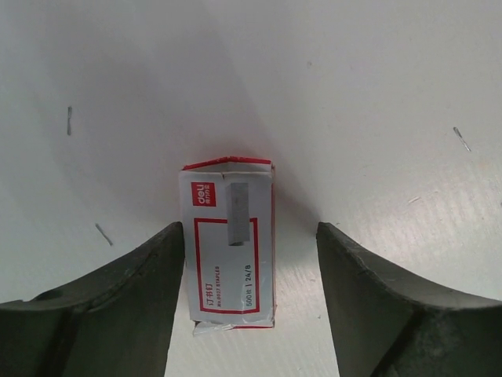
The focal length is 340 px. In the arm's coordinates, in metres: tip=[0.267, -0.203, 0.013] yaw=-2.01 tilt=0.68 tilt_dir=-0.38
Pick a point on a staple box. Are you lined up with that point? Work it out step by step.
Staple box: at (228, 243)
Spot straight below the gripper: (250, 230)
Gap right in the image ≈ -0.009 m
Gap up in the image ≈ -0.001 m
Image right, in the arm's axes = (cos(yaw), sin(yaw)) = (cos(-2.01), sin(-2.01)) = (-0.425, -0.905)
Image up, in the arm's axes = (-sin(yaw), cos(yaw)) = (0.905, -0.425)
Move = gap right × image right + gap up × image up = -0.009 × (-0.425, -0.905) + (-0.001) × (0.905, -0.425) = (0.003, 0.009) m
Goal = tip + move = (0.267, -0.203) + (0.003, 0.009) = (0.270, -0.194) m
Distance to move = √(0.003² + 0.009²) = 0.009 m
Lined up (within 0.02 m)? 0.009 < 0.02, so yes
